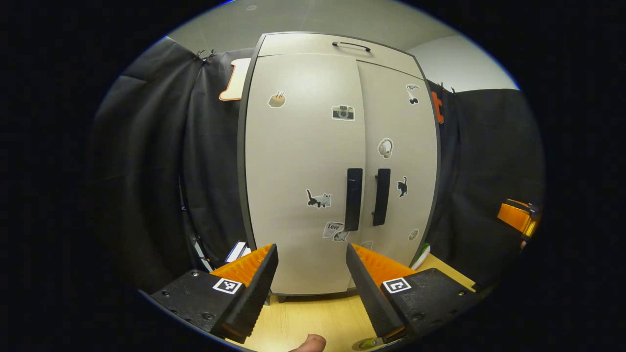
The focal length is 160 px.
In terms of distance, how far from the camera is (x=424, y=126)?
31.9 cm

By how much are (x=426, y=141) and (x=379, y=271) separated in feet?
1.308

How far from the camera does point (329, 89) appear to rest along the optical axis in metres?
0.284

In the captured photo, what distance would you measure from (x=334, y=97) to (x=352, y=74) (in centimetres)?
9.6

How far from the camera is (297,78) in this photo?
27.6cm

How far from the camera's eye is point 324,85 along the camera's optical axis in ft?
0.925

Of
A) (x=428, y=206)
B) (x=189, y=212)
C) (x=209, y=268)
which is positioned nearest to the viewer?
(x=428, y=206)

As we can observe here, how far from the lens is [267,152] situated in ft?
0.974

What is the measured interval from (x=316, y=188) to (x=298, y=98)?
21.5cm

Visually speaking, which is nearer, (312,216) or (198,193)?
(312,216)

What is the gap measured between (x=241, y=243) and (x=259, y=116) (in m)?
0.560

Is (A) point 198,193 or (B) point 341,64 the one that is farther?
(A) point 198,193

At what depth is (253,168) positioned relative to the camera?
30.1 centimetres

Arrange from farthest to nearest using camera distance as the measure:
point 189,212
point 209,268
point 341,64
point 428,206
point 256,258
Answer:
point 209,268
point 189,212
point 428,206
point 341,64
point 256,258

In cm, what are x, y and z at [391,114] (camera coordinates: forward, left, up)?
(30.4, -18.7, 17.1)

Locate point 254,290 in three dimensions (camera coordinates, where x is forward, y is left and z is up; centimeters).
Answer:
(6.5, 3.5, -7.6)

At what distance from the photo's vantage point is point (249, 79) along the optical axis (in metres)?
0.271

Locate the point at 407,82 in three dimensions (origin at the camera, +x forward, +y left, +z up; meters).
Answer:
(0.296, -0.264, 0.302)

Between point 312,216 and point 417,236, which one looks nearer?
point 312,216

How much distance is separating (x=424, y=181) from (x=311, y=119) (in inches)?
13.31

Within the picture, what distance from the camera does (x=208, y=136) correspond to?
22.92 inches

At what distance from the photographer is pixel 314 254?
336 mm

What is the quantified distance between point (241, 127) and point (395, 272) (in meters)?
0.355
